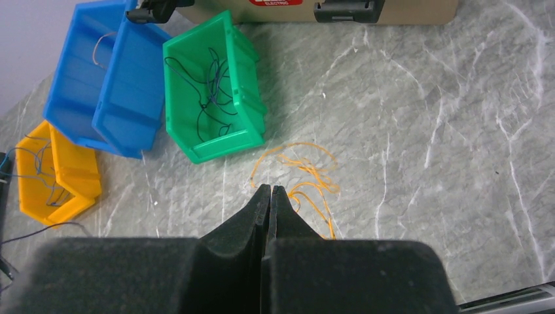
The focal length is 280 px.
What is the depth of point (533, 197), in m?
0.27
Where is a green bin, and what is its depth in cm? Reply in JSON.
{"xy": [213, 130], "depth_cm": 45.0}
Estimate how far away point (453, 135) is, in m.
0.31
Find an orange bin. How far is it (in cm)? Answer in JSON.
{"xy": [51, 204], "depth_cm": 54.7}
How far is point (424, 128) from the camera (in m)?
0.33
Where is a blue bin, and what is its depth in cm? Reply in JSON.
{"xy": [105, 103], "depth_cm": 40.8}
